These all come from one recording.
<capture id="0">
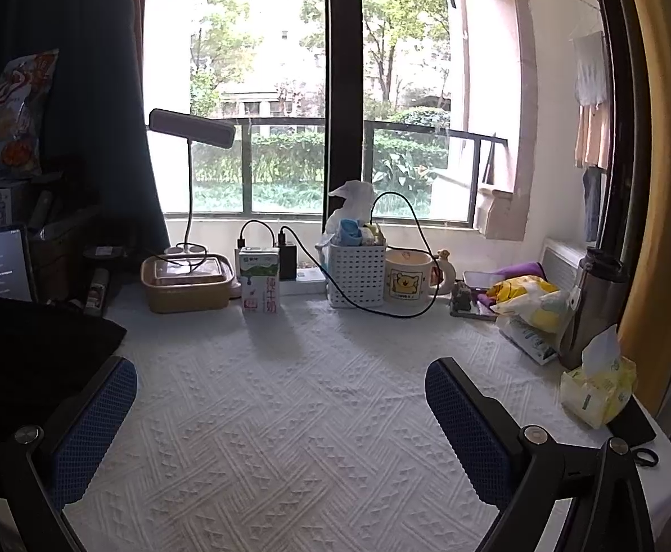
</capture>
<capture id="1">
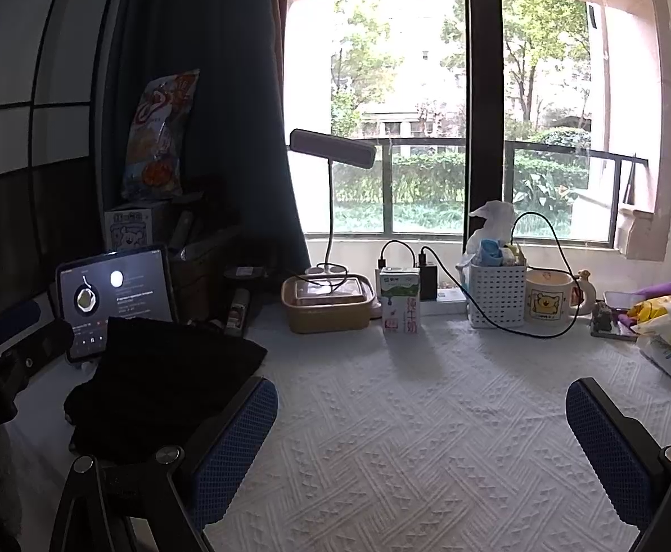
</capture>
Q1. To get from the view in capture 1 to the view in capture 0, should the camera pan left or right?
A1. right

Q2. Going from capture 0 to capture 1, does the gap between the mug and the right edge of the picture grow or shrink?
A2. shrink

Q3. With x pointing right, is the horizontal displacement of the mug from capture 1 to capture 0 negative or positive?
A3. negative

